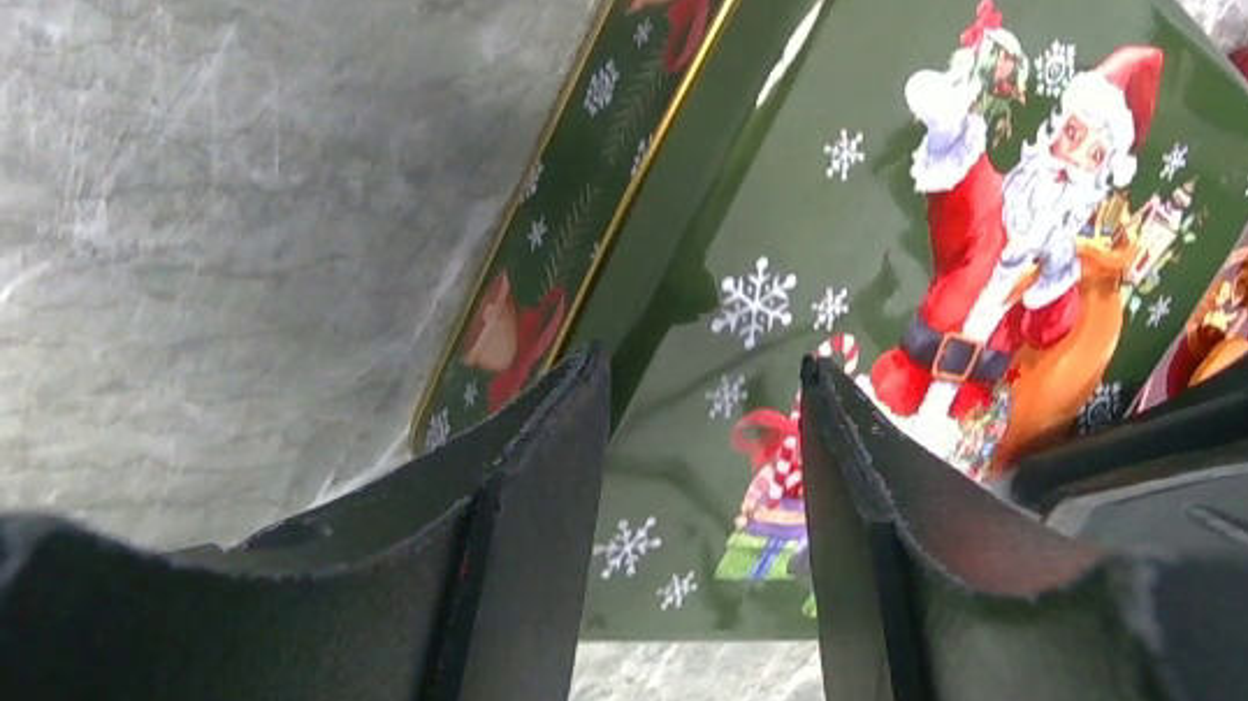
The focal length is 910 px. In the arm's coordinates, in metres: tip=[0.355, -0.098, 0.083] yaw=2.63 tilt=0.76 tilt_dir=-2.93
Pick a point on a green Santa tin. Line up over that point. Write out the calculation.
Green Santa tin: at (929, 49)
Where the gripper would land: (677, 351)
Error right in the picture: about 0.050 m
Error up in the picture: about 0.046 m
Picture right, in the arm's axes = (cos(yaw), sin(yaw)) = (cos(2.63), sin(2.63)) = (-0.872, 0.490)
Picture up, in the arm's axes = (-sin(yaw), cos(yaw)) = (-0.490, -0.872)
Move = error right * picture right + error up * picture up = 0.050 * (-0.872, 0.490) + 0.046 * (-0.490, -0.872) = (-0.066, -0.016) m
Target = tip + move = (0.355, -0.098) + (-0.066, -0.016) = (0.289, -0.114) m
Distance to move = sqrt((-0.066)^2 + (-0.016)^2) = 0.068 m
Lined up before moving (within 0.02 m)? 0.068 >= 0.02, so no
